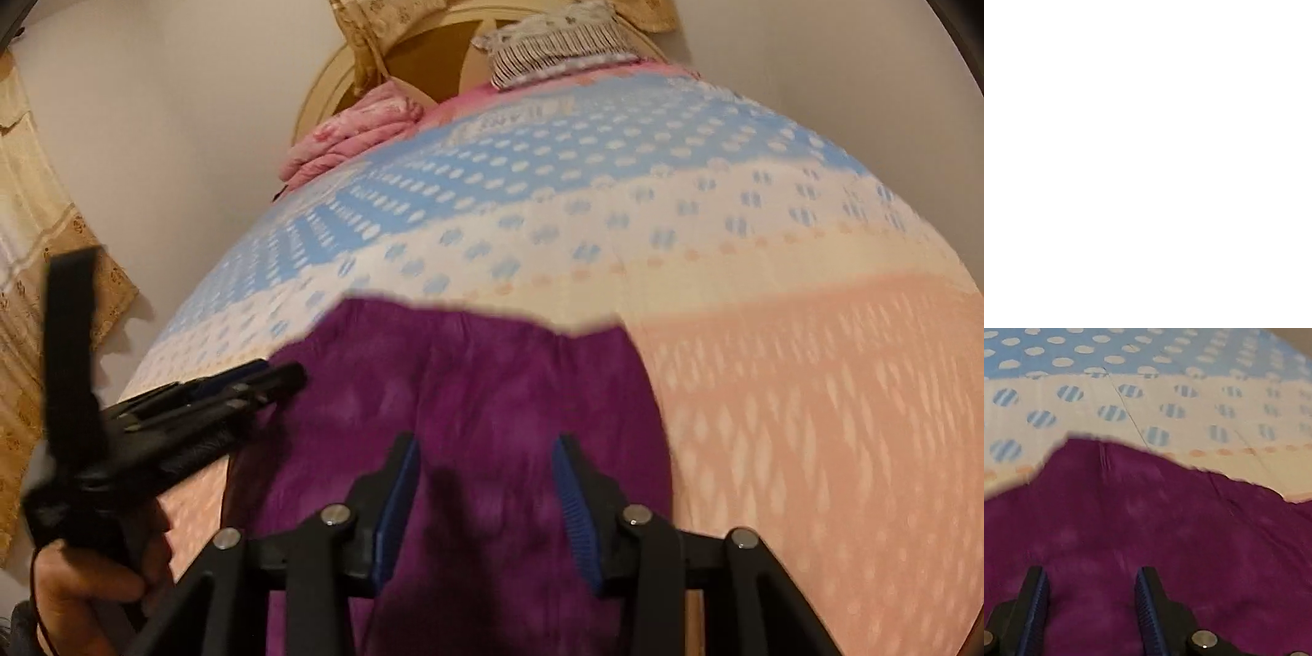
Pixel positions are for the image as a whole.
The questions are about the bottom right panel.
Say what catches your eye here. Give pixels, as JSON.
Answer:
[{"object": "purple garment", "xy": [1140, 529]}]

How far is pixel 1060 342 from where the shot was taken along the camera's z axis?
459 millimetres

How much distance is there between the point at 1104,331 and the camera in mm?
519

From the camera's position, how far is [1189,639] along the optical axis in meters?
0.077

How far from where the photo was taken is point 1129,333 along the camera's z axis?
52.4 cm

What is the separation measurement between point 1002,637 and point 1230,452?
287 millimetres

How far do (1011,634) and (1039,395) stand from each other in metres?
0.316

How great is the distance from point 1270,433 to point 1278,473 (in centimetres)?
7.4

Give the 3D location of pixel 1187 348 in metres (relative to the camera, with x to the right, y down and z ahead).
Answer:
(0.074, -0.238, 0.513)

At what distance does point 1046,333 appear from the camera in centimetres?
48.0

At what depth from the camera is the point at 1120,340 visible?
495 mm

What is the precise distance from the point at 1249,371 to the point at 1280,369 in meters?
0.093

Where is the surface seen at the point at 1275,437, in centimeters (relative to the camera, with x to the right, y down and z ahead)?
(15.1, -6.1, 36.0)

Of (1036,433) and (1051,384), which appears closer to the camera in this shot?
(1036,433)

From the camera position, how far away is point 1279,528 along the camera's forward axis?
19.4cm

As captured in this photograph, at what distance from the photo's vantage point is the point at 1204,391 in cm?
40.7

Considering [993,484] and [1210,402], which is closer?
[993,484]

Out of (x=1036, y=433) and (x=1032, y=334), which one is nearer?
(x=1036, y=433)
